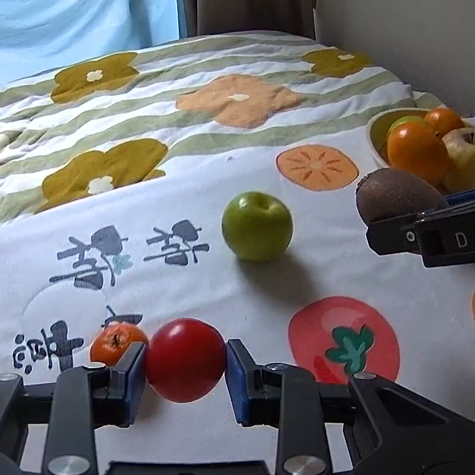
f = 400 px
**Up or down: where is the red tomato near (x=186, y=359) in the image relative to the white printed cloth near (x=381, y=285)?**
down

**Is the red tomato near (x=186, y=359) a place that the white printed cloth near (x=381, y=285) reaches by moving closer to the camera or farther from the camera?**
closer

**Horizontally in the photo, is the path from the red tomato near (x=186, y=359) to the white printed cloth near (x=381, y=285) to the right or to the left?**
right

